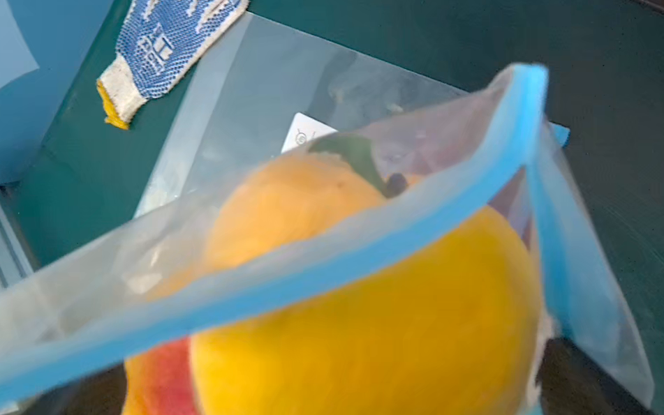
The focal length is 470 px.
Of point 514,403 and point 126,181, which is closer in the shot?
point 514,403

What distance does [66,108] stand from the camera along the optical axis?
0.556 meters

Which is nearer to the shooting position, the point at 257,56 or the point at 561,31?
the point at 561,31

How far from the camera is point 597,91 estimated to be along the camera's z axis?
275mm

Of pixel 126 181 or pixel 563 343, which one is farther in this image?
pixel 126 181

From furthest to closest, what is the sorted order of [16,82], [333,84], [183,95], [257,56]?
[16,82] → [183,95] → [257,56] → [333,84]

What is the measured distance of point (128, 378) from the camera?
0.116m

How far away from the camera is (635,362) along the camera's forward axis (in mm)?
261

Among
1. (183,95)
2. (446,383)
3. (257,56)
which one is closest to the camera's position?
(446,383)

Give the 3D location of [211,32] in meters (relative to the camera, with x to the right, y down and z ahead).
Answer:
(-0.119, -0.161, 0.436)

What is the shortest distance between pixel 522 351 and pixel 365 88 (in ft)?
0.910

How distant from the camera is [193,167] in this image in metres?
0.439

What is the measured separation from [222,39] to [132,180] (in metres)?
0.166

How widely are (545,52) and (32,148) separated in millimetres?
633

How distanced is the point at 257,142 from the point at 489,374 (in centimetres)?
33.1

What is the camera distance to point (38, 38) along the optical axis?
1.765ft

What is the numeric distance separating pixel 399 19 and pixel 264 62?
0.423ft

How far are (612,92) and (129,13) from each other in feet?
1.592

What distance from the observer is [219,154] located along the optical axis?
1.386 feet

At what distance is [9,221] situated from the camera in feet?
1.929

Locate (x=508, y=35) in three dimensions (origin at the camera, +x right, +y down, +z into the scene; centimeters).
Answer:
(11.8, -10.8, 30.0)

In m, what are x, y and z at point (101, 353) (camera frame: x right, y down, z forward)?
(-0.043, 0.024, 0.093)

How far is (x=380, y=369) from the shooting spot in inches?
3.57
